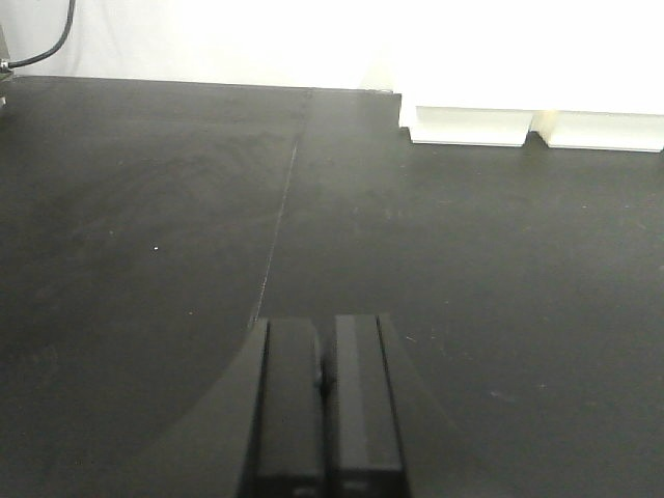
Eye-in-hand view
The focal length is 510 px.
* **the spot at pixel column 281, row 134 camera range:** 62.4 centimetres
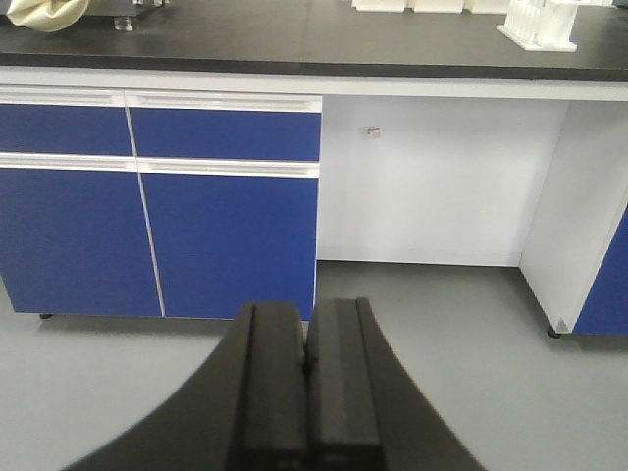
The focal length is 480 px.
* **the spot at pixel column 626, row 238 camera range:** 108.0 centimetres
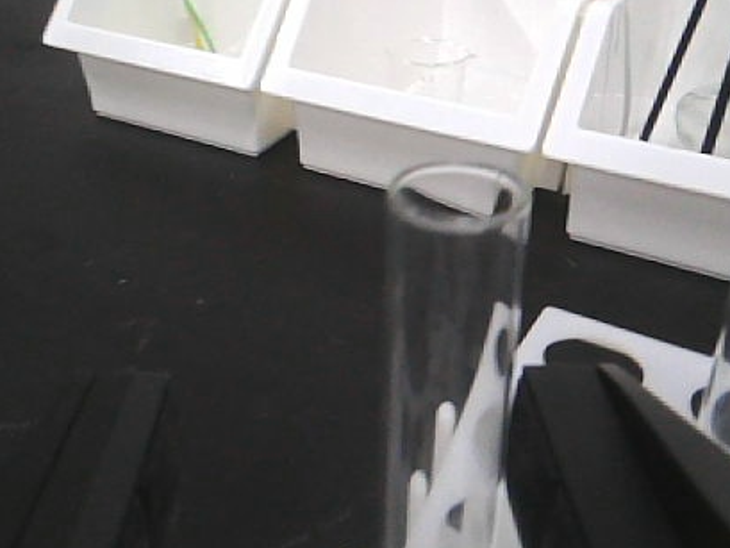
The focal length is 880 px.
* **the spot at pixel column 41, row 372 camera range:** 35.9 centimetres
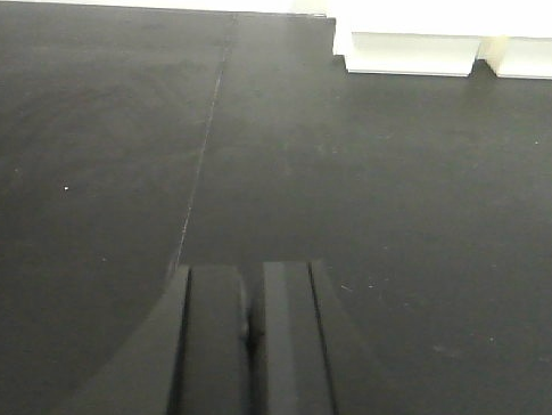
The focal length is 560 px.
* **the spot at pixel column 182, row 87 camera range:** 55.7 centimetres
